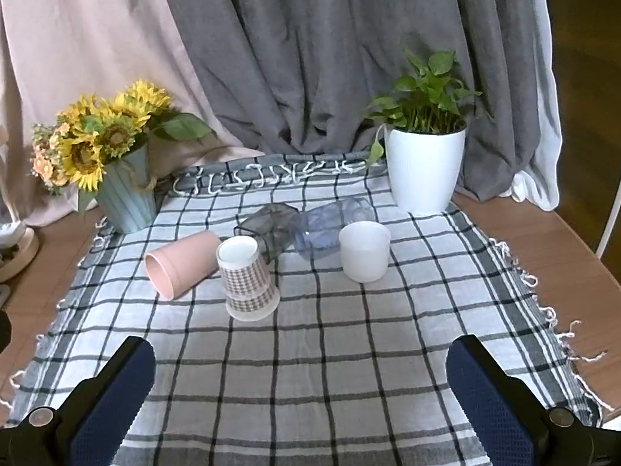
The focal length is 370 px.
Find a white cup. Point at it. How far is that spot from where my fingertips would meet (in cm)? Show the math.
Where the fingertips would meet: pixel (302, 336), depth ≈ 12.9 cm
White cup: pixel (366, 240), depth ≈ 47.1 cm
Forward = object depth − fingertip depth = 47.1 − 12.9 = 34.2 cm
Right of the fingertips ≈ 8.5 cm
Down from the fingertips ≈ -2.9 cm
Straight-line distance = √(forward² + right² + down²) = √(34.2² + 8.5² + (-2.9)²) = 35.4 cm
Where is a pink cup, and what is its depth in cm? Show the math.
Location: (180, 265)
Opposite edges: (176, 241), (197, 283)
Apparent span = √((197 − 176)² + (283 − 241)²) = 47 px
Actual span ≈ 6.6 cm
Distance from the camera = focal length × actual span ÷ apparent span = 370 × 6.6 ÷ 47 = 52.0 cm
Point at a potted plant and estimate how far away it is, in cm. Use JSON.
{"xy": [425, 119], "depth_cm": 54.8}
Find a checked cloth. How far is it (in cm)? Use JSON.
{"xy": [323, 410], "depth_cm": 34.2}
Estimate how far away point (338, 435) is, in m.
0.318
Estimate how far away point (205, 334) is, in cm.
44.4
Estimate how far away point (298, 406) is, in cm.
34.8
